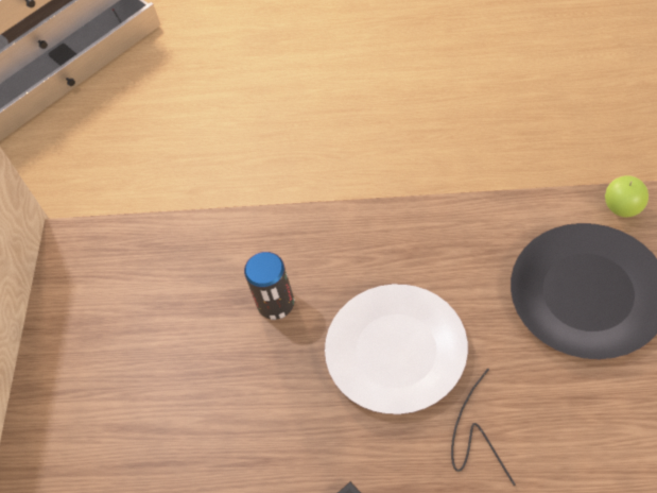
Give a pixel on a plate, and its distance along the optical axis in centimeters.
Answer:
(590, 291), 146.4 centimeters

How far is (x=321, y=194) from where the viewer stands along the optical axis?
2.538 meters

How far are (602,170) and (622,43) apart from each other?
49.9cm

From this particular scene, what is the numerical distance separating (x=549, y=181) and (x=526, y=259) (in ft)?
3.414

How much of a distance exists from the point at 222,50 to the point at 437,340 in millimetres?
1730

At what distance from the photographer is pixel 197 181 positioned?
2.614 meters

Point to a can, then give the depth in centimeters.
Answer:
(270, 285), 140.5 centimeters

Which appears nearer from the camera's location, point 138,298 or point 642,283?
point 642,283

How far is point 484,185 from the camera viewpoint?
8.182 feet

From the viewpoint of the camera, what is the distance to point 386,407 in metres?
1.382

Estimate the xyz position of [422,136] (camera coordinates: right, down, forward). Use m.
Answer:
(0.280, -0.325, 2.611)

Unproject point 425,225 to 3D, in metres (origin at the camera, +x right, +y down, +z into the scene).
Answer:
(0.173, -0.037, 1.573)

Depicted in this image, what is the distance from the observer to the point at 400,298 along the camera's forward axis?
1486 mm

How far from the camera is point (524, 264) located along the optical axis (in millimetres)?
1494

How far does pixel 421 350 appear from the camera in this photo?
144.1 centimetres

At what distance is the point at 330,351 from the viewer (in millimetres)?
1444

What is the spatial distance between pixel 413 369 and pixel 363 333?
106mm
